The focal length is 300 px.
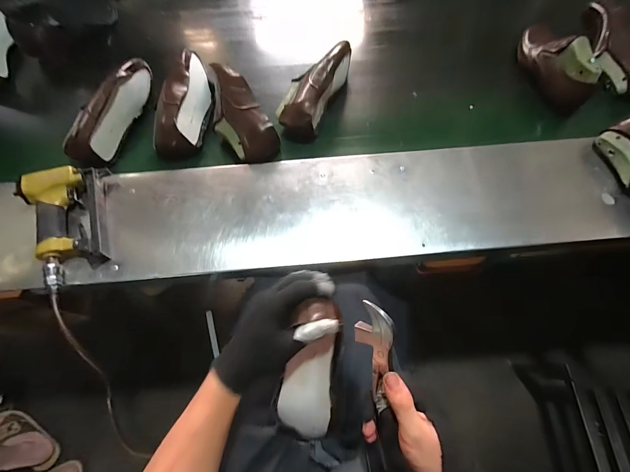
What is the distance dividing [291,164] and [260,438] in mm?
462

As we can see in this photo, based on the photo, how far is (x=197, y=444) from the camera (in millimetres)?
306

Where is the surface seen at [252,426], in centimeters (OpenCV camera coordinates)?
(-8.9, 27.3, 42.4)

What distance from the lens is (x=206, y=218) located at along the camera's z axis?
532mm

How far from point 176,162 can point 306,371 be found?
0.51 meters

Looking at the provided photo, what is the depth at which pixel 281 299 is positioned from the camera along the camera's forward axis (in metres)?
0.34

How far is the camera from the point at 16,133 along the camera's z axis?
80.8 centimetres

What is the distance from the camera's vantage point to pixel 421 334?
73.1 centimetres

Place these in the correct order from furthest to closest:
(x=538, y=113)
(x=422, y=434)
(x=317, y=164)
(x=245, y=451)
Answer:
(x=538, y=113), (x=317, y=164), (x=245, y=451), (x=422, y=434)

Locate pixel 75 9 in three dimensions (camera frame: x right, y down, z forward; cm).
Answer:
(-71.2, -67.4, 87.8)

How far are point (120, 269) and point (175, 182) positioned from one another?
0.19 m

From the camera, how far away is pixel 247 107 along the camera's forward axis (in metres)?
0.59

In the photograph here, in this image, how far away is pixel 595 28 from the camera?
725 mm

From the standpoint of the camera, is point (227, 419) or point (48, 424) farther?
point (48, 424)

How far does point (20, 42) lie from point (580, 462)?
6.671 ft

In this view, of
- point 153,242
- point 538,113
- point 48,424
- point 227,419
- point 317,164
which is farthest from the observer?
point 48,424

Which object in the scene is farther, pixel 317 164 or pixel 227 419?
pixel 317 164

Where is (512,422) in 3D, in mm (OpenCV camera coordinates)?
(684, 646, 1023)

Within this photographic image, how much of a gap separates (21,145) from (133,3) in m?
0.57

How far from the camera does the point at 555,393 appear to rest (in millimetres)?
1061

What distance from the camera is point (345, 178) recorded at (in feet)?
1.88

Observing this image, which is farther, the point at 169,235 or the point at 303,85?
the point at 303,85

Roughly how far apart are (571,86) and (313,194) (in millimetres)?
622
